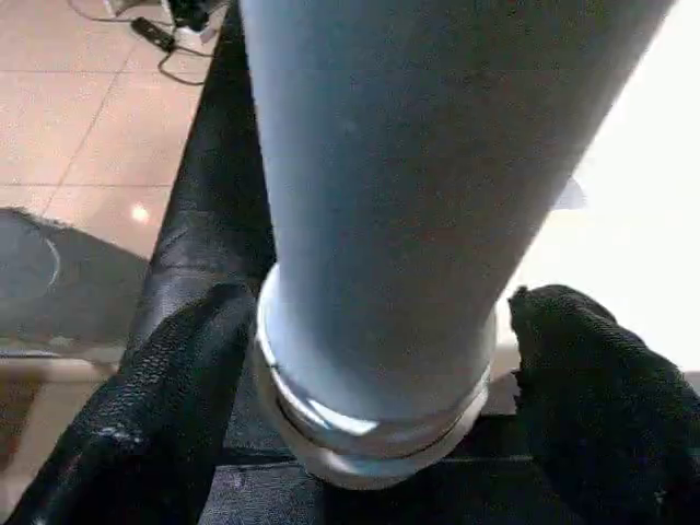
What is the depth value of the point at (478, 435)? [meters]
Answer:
The depth is 0.148 meters.
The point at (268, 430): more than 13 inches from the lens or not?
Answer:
No
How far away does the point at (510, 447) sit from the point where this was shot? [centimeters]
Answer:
Around 14.6 centimeters.
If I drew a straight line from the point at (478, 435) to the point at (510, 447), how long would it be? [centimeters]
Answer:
Just about 1.1 centimeters.
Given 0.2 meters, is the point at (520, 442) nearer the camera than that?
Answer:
Yes
